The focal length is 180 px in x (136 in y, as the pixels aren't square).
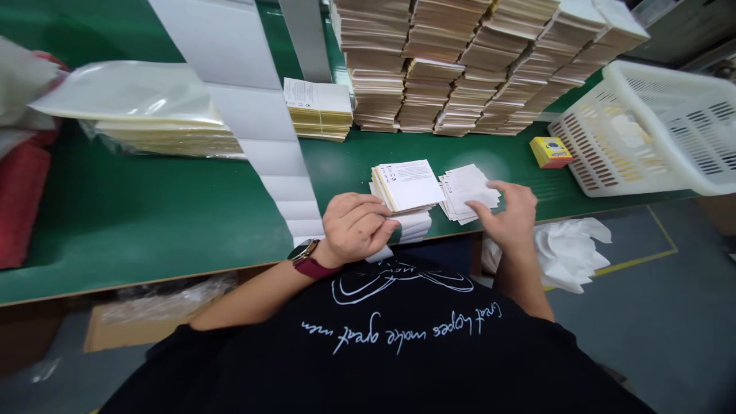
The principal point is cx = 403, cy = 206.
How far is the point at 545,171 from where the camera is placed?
0.440m

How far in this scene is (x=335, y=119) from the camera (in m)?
0.279

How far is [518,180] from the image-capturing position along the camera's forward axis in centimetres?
39.9

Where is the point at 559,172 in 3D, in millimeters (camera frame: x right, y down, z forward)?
(391, -114, 454)

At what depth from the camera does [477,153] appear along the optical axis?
406 millimetres

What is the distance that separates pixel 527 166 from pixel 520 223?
0.902 feet

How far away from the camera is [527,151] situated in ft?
1.483

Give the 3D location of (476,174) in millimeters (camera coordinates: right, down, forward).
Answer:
(148, -87, 370)

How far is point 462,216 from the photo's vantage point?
1.079 feet

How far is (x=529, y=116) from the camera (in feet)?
1.263

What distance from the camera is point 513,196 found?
0.255 meters

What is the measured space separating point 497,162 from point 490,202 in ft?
0.504

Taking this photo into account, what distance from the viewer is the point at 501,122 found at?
0.387 meters

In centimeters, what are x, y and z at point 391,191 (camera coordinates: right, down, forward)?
(-1.8, -2.6, 24.7)

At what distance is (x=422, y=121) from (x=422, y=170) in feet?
0.610

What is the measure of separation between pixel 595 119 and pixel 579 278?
0.592 m
